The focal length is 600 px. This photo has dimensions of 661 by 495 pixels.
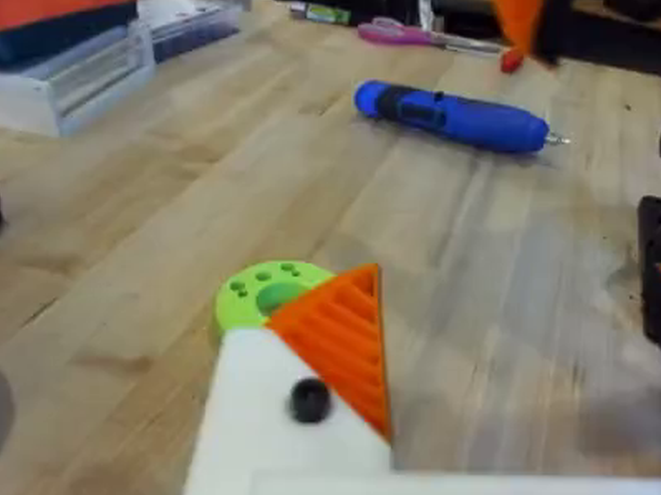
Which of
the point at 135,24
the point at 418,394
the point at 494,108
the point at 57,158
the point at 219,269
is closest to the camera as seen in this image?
the point at 418,394

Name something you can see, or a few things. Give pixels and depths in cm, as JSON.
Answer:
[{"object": "blue screwdriver", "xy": [453, 120], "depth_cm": 61.4}]

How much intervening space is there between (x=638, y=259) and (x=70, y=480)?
43.4 centimetres

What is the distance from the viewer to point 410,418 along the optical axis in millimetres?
343

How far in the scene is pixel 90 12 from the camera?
642 millimetres

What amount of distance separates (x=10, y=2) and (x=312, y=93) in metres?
0.305

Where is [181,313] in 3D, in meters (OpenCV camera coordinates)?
(-0.098, 0.044, 0.406)

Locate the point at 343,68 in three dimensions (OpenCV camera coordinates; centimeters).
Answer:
(1.8, -23.0, 78.4)

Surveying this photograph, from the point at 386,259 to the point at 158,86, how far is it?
0.386 metres

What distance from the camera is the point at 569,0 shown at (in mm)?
248

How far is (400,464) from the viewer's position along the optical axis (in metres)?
0.318

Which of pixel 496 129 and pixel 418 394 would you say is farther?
pixel 496 129

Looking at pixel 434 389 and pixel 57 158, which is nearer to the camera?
pixel 434 389

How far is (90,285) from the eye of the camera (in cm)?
42.4

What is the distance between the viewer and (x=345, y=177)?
561 mm

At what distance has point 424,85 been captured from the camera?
0.761 metres

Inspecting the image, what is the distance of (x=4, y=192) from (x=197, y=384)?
270mm

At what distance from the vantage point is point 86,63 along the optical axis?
0.626 meters
